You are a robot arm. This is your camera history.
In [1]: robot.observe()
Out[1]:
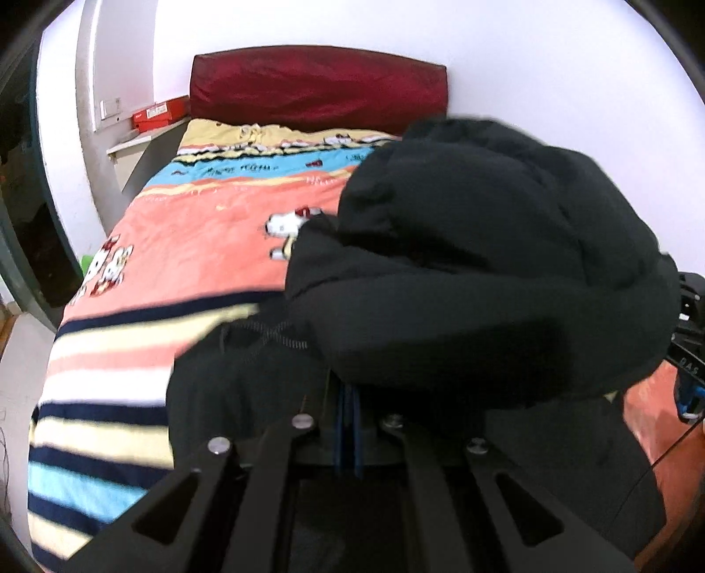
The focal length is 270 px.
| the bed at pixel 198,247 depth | 454mm |
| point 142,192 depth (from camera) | 685mm |
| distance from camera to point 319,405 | 87mm |
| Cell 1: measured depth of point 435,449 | 65mm |
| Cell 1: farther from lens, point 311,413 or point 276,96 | point 276,96 |
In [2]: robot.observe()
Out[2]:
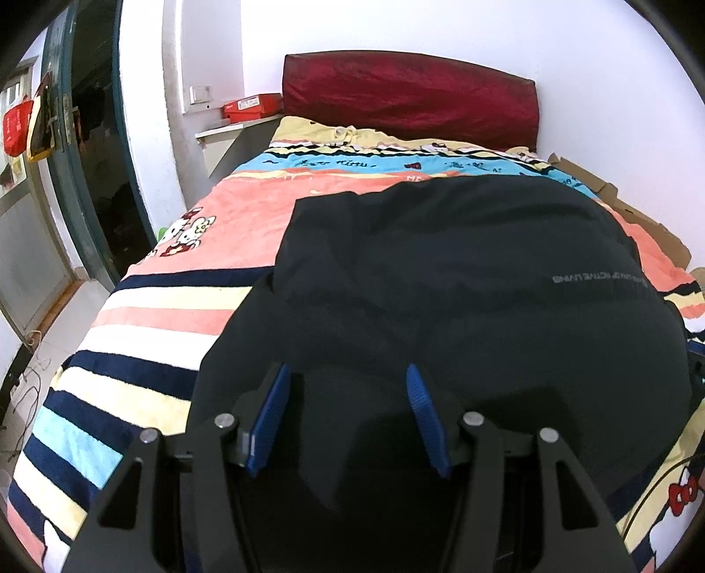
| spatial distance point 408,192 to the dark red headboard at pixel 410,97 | 1301mm |
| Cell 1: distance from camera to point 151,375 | 266mm |
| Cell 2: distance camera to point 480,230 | 193mm |
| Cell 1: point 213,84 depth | 917mm |
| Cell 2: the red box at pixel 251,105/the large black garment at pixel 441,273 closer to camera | the large black garment |
